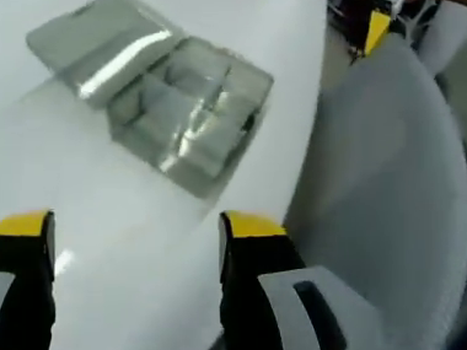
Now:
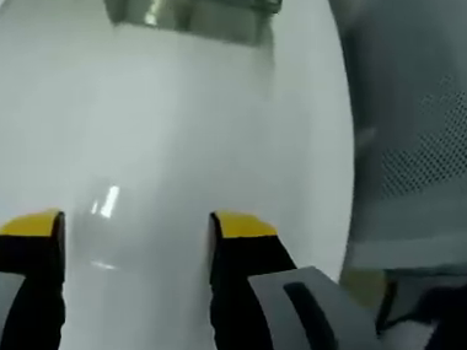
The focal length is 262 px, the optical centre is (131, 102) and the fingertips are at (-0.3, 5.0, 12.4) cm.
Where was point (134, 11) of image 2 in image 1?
[128, 142]
